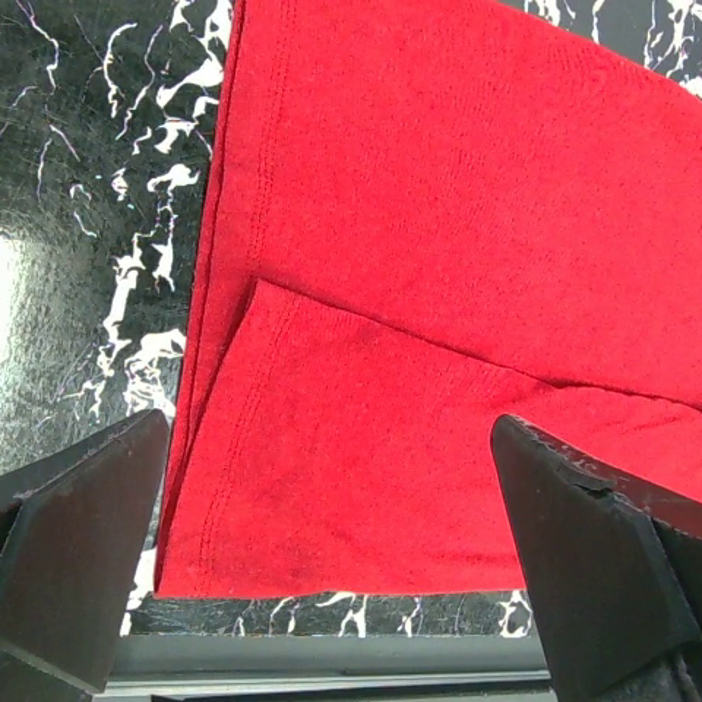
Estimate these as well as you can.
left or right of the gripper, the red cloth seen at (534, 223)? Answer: right
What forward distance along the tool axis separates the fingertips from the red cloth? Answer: approximately 194 mm
